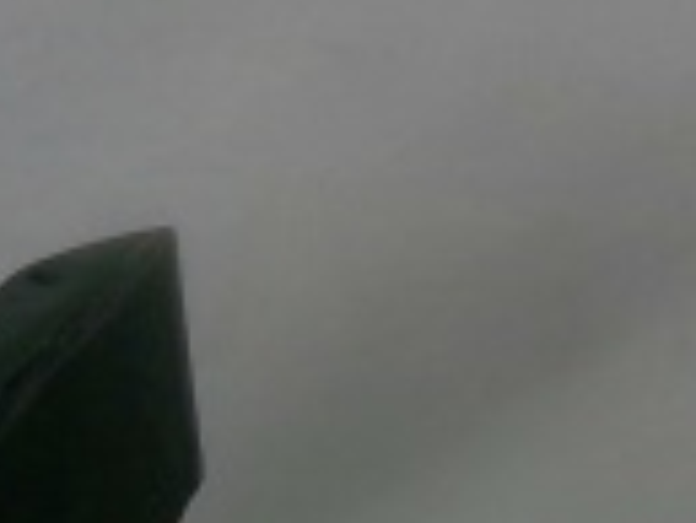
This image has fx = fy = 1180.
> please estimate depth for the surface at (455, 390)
The surface at (455, 390) sits about 16.8 cm away.
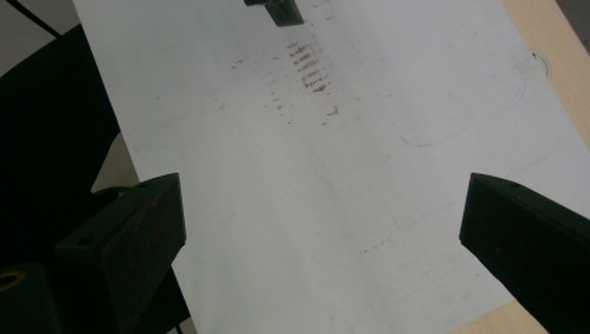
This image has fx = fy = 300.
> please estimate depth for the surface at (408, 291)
The surface at (408, 291) sits about 33.7 cm away.
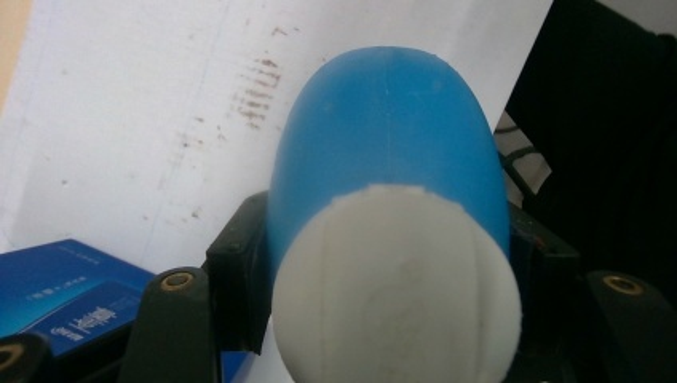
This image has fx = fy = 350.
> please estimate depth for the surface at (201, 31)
The surface at (201, 31) sits about 36.0 cm away.
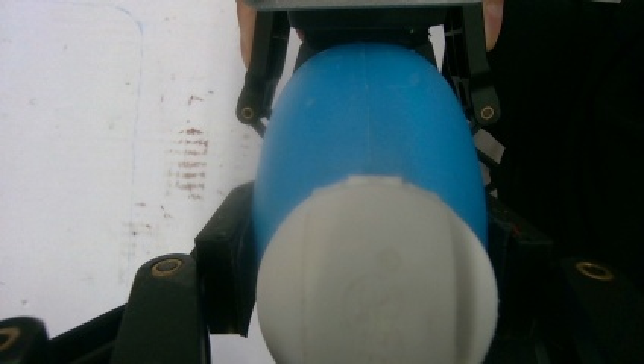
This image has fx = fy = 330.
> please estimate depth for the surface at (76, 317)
The surface at (76, 317) sits about 35.6 cm away.
